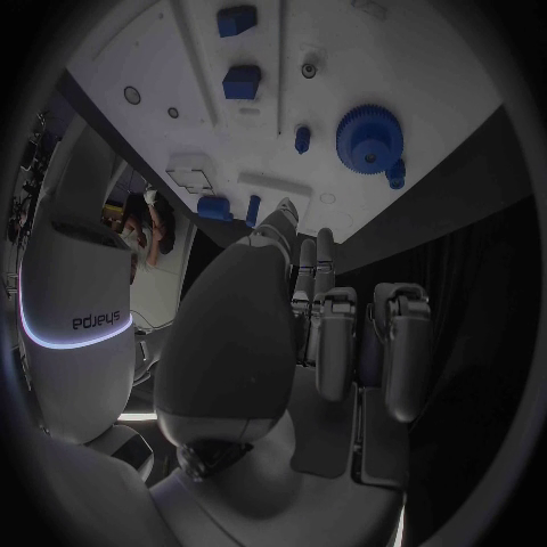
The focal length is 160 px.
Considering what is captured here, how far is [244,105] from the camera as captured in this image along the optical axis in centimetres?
9.8

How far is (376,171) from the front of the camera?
0.117m

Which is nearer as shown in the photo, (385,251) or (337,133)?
(337,133)

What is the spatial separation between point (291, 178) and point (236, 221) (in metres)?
0.220

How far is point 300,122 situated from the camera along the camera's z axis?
11.5 centimetres

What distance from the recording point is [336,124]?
0.107 metres

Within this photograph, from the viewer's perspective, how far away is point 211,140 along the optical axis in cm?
14.5

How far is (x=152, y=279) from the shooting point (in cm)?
133.5

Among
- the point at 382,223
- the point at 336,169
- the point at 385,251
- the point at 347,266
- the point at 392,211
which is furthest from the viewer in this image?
the point at 347,266

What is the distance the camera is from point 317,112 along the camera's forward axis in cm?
10.2

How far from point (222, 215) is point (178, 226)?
58.19 inches

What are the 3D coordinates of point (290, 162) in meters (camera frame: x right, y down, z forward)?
(0.016, -0.105, 0.165)

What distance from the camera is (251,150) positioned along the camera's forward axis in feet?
0.515

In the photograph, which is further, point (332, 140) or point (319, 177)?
point (319, 177)

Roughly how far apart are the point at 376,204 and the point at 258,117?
0.595 feet

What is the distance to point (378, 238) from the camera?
11.02 inches

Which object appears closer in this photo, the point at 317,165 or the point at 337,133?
the point at 337,133

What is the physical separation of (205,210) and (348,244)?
1.047 feet

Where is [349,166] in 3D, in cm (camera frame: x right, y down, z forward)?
(7.2, -8.5, 13.1)

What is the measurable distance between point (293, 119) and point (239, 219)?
0.815 ft

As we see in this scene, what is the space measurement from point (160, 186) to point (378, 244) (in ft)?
1.595

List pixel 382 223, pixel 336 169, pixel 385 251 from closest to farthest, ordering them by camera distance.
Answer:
1. pixel 336 169
2. pixel 382 223
3. pixel 385 251

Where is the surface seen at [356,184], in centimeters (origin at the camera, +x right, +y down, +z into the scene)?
(10.0, -9.1, 16.9)
